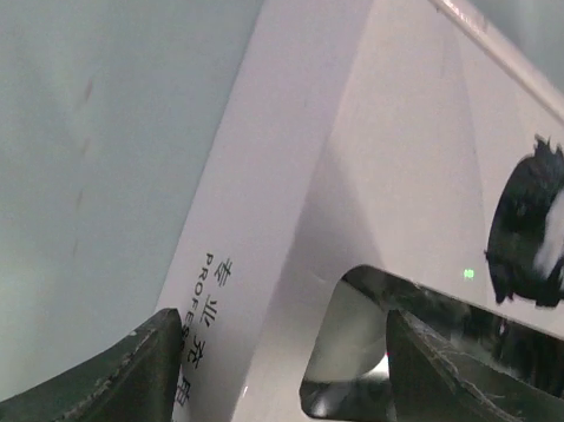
If the hand keeps moving straight where it points, how far until the fingertips are level with the box located at <406, 158>? Answer: about 33mm
how much do we shift the wrist sideways to center the fingers on the box located at <406, 158> Answer: right 33mm
